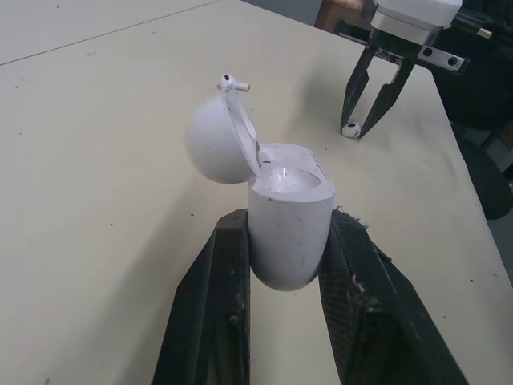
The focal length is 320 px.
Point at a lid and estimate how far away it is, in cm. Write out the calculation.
Pixel: (221, 143)
Edge pixels: (203, 103), (240, 182)
Size in the image = √((240 - 203)² + (182 - 103)²) = 87 px
Real size ≈ 2.2 cm
Distance from the camera = focal length · real size / size in the image = 320 · 2.2 / 87 = 8.1 cm
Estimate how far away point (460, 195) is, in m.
0.29
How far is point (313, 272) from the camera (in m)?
0.08
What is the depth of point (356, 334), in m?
0.06
